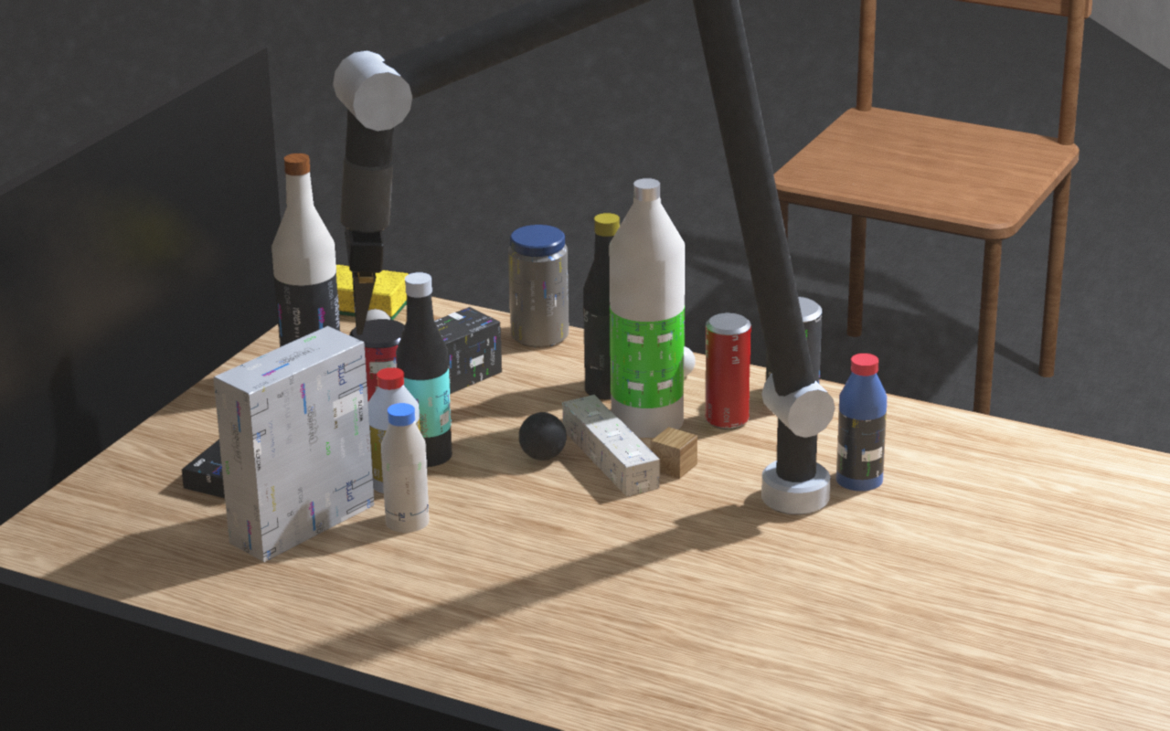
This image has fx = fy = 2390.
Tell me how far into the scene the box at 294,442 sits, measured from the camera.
2.60 m
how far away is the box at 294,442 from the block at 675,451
0.45 m
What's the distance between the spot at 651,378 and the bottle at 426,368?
0.27 m
